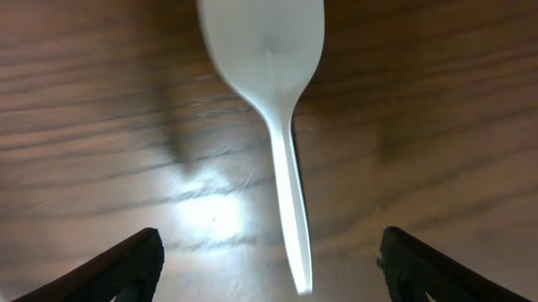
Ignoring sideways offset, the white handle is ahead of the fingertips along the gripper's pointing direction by 3.1 centimetres.
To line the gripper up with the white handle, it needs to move 1.3 centimetres to the right.
